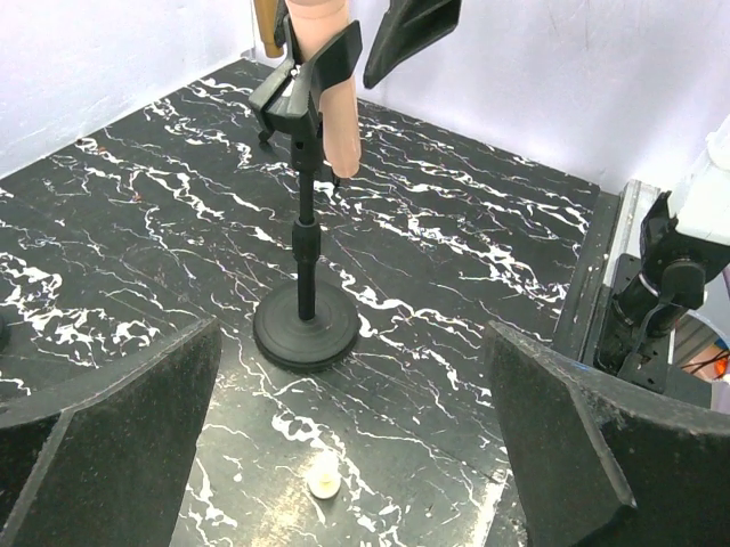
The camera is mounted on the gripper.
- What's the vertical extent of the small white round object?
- I'd say 0.6 in.
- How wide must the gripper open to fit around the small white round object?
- Around 1.1 in across.
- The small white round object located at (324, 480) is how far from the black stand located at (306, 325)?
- Approximately 5.9 in.
